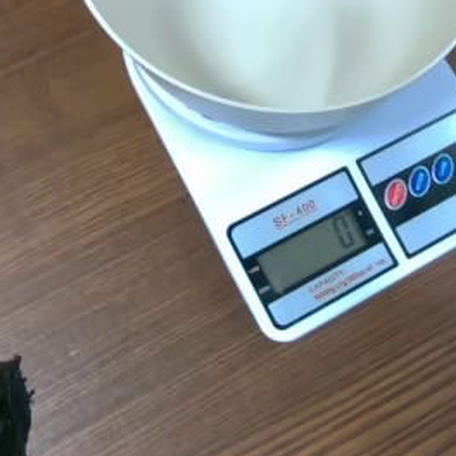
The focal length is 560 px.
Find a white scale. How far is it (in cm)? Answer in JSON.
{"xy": [337, 213], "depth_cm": 27.4}
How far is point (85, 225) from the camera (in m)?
0.282
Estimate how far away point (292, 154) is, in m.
0.276
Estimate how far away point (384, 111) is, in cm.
28.6
